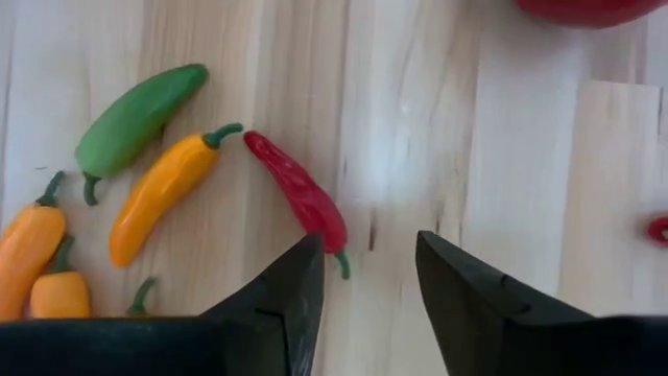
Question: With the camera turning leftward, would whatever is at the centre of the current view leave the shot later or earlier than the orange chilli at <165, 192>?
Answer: earlier

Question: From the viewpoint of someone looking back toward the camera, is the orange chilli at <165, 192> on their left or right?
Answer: right

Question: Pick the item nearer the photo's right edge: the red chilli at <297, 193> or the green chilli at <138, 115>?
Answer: the red chilli

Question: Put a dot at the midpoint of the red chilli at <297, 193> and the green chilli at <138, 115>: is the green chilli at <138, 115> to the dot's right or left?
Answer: left

